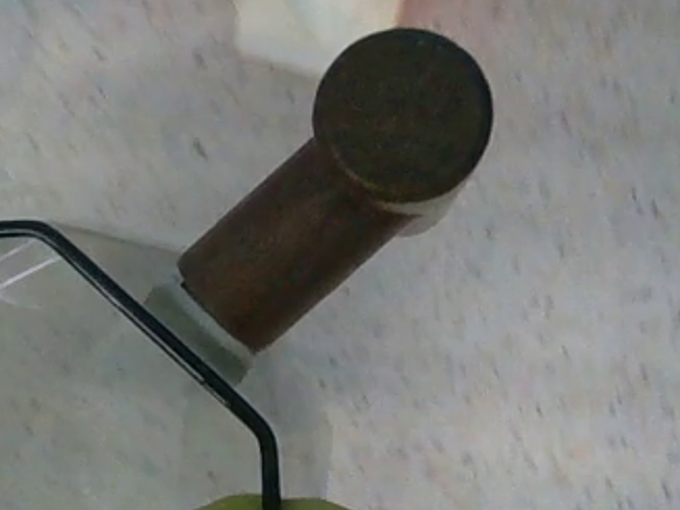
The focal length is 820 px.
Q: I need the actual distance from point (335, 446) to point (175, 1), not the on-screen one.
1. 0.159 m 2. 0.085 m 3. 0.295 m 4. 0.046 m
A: 1
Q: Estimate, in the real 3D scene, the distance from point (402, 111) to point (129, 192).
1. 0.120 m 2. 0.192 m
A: 2
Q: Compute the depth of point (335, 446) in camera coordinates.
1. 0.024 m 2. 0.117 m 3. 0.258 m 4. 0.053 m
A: 3
